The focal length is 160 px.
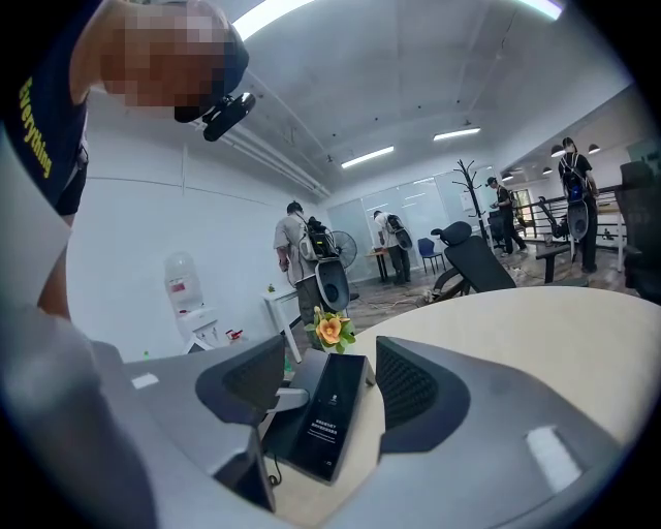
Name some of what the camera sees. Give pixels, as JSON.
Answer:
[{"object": "telephone", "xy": [334, 411]}]

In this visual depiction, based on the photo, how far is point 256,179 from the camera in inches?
94.50

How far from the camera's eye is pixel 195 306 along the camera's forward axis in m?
1.045

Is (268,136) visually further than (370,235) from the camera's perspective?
No

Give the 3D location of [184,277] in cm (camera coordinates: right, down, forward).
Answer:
(-116.4, 12.3, 97.8)

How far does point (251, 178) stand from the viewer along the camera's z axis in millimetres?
2291

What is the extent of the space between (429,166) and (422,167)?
178 mm

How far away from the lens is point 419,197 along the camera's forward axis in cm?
367.4

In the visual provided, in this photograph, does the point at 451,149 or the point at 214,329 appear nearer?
the point at 214,329

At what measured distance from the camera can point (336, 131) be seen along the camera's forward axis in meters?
2.971

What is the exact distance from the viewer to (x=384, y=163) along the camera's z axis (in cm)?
382.1

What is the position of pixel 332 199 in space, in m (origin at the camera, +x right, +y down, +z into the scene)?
(0.063, -1.879, 4.524)

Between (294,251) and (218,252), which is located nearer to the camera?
(294,251)

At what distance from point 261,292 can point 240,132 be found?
209.9 centimetres

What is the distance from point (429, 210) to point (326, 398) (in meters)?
4.617

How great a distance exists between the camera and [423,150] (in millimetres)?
3361

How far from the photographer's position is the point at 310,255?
4.196ft

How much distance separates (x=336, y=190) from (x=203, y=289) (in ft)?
13.813
